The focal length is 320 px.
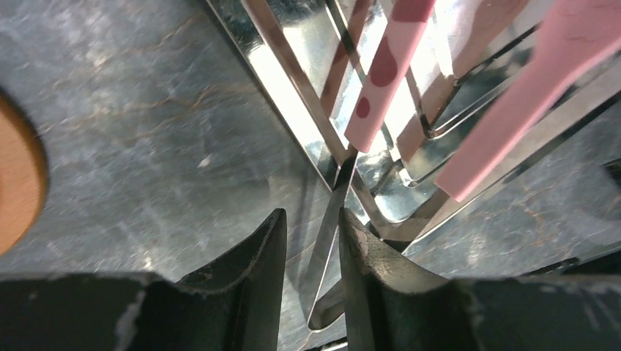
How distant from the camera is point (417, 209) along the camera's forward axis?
0.208 meters

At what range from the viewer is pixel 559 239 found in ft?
1.027

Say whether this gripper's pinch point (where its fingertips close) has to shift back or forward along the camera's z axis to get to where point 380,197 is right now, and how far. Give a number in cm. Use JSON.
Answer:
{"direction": "forward", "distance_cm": 4.1}

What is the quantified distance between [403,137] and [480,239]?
5.35 inches

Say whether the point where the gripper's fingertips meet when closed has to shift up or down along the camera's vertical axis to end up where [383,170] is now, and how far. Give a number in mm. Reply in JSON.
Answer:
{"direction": "up", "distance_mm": 22}

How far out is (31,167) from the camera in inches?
4.29

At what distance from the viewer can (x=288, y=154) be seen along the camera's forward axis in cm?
15.2

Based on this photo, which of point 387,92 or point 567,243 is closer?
point 387,92

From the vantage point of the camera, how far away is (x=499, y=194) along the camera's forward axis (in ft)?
0.776

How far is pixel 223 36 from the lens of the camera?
4.68 inches

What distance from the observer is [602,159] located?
0.273 metres

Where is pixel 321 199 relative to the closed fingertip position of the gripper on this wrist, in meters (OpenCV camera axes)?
(0.005, -0.006, 0.023)

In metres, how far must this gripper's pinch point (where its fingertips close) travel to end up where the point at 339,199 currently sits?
0.033

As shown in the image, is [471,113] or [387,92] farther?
[471,113]

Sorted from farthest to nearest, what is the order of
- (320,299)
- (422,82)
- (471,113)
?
(320,299) → (471,113) → (422,82)

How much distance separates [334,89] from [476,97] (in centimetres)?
9.2

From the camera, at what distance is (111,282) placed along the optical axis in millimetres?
34

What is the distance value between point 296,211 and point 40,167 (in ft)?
0.354

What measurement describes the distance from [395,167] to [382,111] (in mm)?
67

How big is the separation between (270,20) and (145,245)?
113 mm

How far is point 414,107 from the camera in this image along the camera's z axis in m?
0.169

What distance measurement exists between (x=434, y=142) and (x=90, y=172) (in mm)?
171

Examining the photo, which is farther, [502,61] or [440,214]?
[440,214]

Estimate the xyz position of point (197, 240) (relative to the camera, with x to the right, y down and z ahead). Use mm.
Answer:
(-58, 31, 155)

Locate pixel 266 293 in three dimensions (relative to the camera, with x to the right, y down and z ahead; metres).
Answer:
(-0.013, 0.032, 0.085)

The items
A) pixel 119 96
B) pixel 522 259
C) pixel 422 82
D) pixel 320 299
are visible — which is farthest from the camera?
pixel 522 259

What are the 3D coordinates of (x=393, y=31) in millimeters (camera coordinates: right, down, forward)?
(28, -52, 113)
